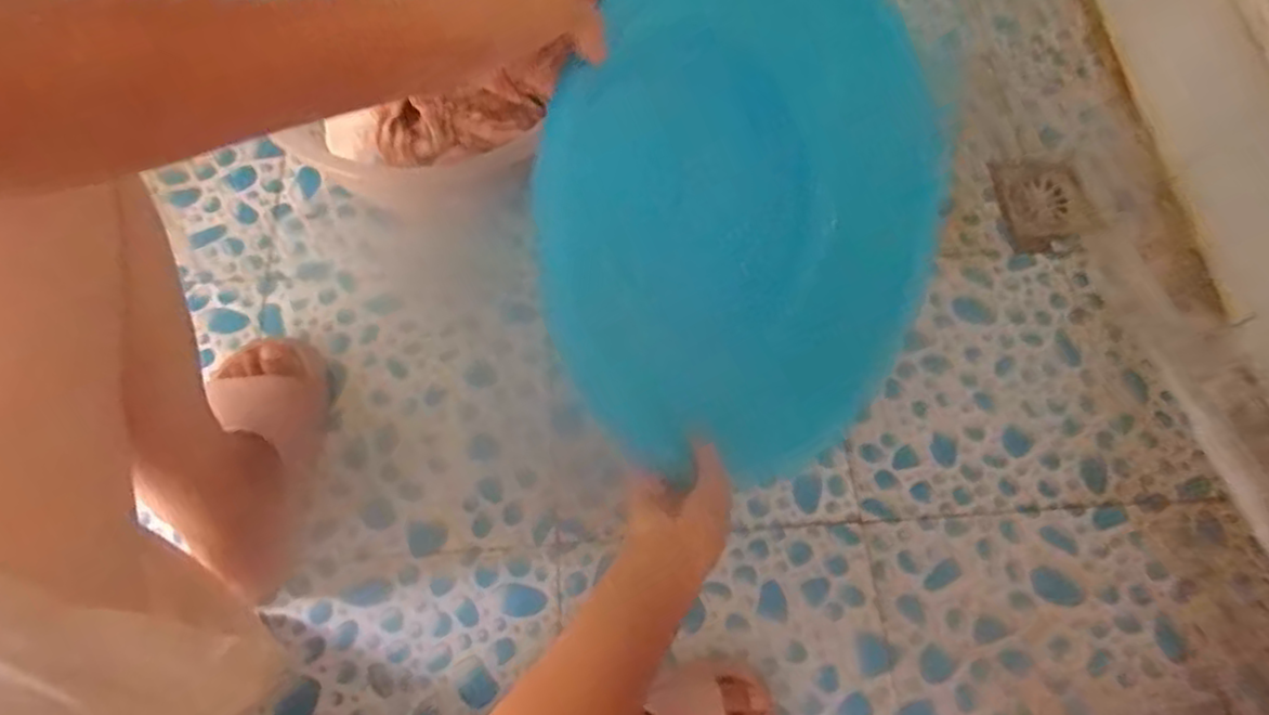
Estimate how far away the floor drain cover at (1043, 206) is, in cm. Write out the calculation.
Opposite edges: (1010, 160), (1043, 252)
Real size ≈ 12.1 cm
Size in pixels = √((1043 - 1010)² + (252 - 160)²) = 98 px
Focal length ≈ 730 px
Distance = focal length × real size / size in pixels = 730 × 12.1 / 98 = 90.1 cm
